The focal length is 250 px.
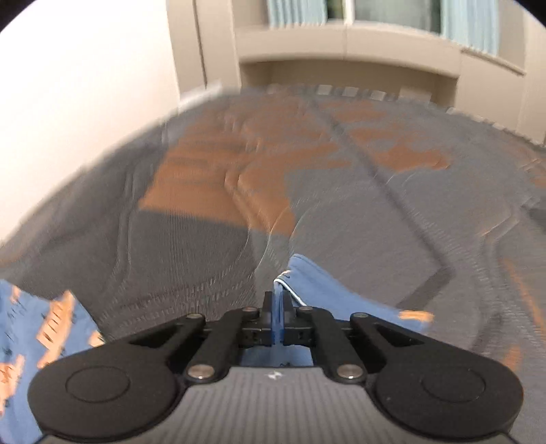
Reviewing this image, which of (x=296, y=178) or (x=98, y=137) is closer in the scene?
(x=296, y=178)

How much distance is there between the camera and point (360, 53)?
1.091m

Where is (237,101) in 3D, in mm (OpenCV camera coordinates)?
(-140, -489, 822)

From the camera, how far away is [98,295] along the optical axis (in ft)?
0.777

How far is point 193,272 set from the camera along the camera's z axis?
0.846 feet

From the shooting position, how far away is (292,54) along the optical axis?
1.236 m

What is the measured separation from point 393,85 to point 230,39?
47.67 inches

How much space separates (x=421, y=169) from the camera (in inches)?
15.46

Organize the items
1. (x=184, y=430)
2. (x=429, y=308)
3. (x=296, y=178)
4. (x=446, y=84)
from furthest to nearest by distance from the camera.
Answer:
(x=446, y=84) → (x=296, y=178) → (x=429, y=308) → (x=184, y=430)

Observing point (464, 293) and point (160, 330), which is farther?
point (464, 293)

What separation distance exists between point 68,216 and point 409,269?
22.19 inches

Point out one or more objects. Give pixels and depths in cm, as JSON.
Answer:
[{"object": "bed", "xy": [341, 205], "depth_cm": 32.4}, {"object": "pants", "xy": [328, 290], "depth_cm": 21.0}]

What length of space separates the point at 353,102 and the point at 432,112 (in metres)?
0.308

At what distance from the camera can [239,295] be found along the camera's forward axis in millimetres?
233

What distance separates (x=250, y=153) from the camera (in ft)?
1.515

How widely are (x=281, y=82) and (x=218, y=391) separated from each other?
6.982 feet

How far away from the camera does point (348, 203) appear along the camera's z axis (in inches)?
12.90

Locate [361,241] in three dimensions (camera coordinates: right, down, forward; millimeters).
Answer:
(97, 6, 273)
